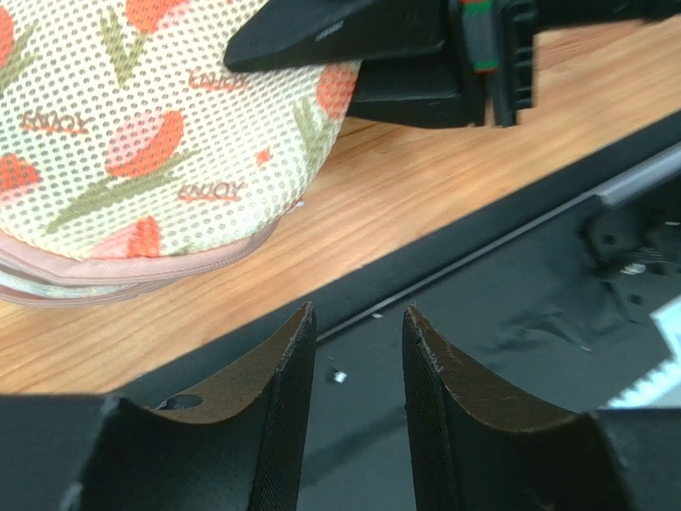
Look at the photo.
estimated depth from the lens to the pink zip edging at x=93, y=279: 15 centimeters.
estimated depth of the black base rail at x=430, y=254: 26 centimeters.
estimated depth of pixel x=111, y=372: 23 centimeters.
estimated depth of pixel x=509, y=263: 27 centimeters.
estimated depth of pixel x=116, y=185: 15 centimeters.
